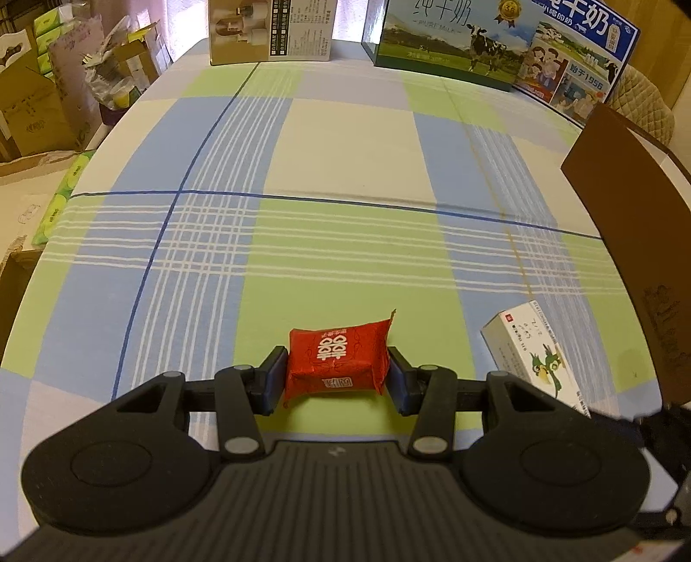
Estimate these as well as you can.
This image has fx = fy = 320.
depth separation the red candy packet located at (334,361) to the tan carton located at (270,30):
8.3 inches.
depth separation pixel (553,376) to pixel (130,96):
20.4 inches.
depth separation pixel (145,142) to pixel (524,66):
7.0 inches.
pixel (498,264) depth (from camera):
9.3 inches.
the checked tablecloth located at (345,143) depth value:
11.6 inches.
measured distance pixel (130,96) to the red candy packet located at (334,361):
38.0 inches.
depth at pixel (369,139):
11.9 inches.
